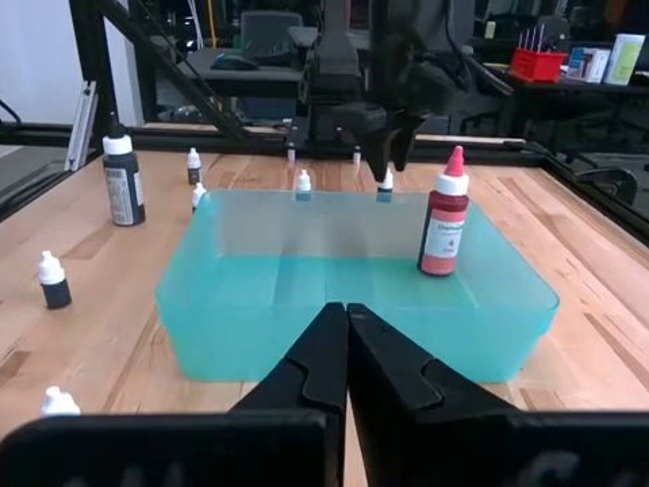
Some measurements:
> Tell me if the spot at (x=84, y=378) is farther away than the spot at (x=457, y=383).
yes
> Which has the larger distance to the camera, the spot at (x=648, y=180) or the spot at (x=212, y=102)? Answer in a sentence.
Given the spot at (x=648, y=180) and the spot at (x=212, y=102), the farther one from the lens is the spot at (x=648, y=180).
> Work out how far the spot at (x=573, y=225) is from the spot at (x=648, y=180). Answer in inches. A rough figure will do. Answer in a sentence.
The distance separating the spot at (x=573, y=225) and the spot at (x=648, y=180) is roughly 132 in.
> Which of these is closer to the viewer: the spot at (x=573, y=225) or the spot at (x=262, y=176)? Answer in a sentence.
Depth-wise, of the spot at (x=573, y=225) and the spot at (x=262, y=176), the nearer is the spot at (x=573, y=225).
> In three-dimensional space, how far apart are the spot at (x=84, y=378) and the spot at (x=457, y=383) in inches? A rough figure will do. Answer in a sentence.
From the spot at (x=84, y=378) to the spot at (x=457, y=383) it is 12 in.
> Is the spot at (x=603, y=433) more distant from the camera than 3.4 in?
no
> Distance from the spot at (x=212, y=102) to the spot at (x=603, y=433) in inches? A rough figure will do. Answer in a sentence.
Measured point to point, the spot at (x=603, y=433) and the spot at (x=212, y=102) are 31 in apart.
